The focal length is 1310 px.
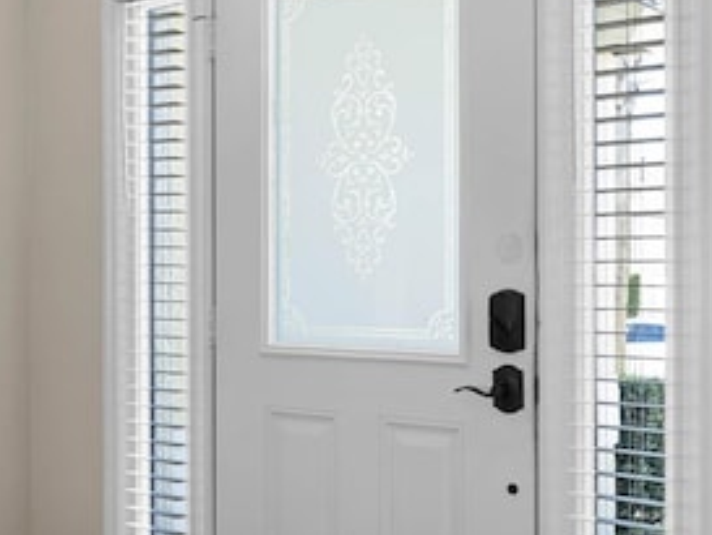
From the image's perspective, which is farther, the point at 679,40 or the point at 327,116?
the point at 327,116

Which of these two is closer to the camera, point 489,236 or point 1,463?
point 489,236

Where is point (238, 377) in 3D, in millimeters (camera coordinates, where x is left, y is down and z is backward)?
(289, 270, -3214)

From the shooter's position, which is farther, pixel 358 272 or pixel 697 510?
pixel 358 272

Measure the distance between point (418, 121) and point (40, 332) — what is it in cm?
137

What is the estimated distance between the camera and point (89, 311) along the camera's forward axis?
3.54m

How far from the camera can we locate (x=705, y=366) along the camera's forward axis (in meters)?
2.51

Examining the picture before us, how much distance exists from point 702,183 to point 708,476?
54cm

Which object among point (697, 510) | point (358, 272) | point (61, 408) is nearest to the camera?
point (697, 510)

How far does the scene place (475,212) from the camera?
2.82 m

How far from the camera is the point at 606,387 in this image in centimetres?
267

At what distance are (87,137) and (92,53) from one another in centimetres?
23

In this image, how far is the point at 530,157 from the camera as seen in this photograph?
275cm

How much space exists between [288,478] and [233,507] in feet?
0.63

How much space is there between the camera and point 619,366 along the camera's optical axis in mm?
2648

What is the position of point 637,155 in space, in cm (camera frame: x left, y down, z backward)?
(-54, -22, -264)

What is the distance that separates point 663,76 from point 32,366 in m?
1.97

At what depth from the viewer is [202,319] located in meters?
3.29

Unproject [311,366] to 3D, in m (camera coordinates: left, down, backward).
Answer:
(0.10, 0.23, -3.08)

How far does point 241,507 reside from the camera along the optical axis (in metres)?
3.20

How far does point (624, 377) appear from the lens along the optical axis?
264 centimetres

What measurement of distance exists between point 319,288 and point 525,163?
0.60 m

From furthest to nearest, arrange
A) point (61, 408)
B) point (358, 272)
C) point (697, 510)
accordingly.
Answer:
point (61, 408) > point (358, 272) > point (697, 510)
